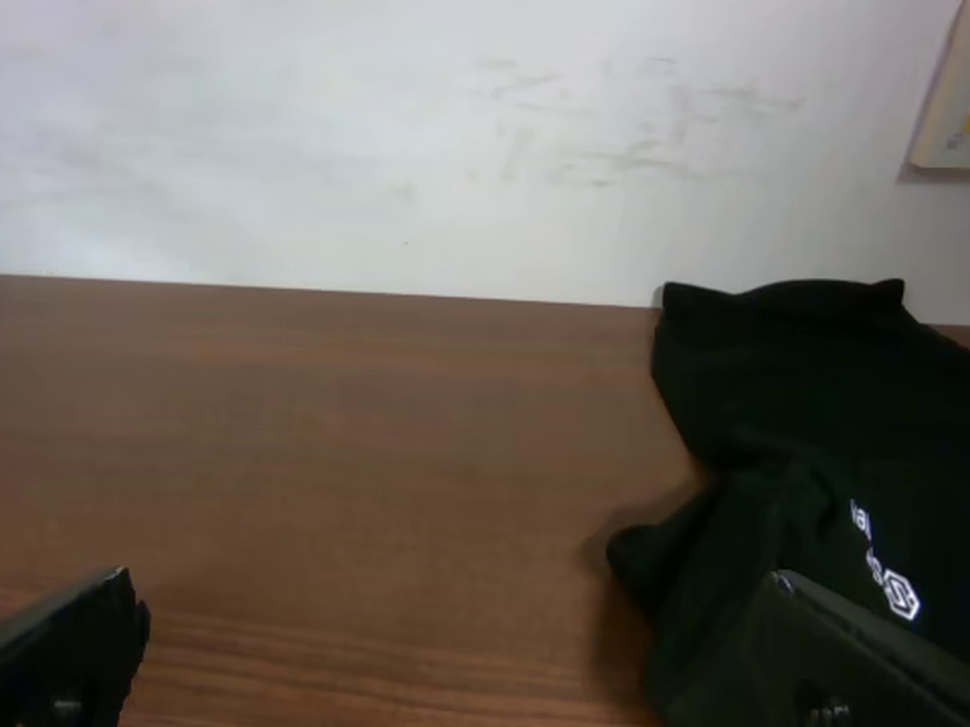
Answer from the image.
[INFO] distance from camera to the dark cloth located at (902, 465): 39.4 cm
[INFO] the small white logo located at (902, 596) z distance from camera: 30.8 cm
[INFO] L/R offset to the dark cloth located at (902, 465): 27.5 cm right
[INFO] the small white logo located at (902, 596) horizontal side vs hand: Right
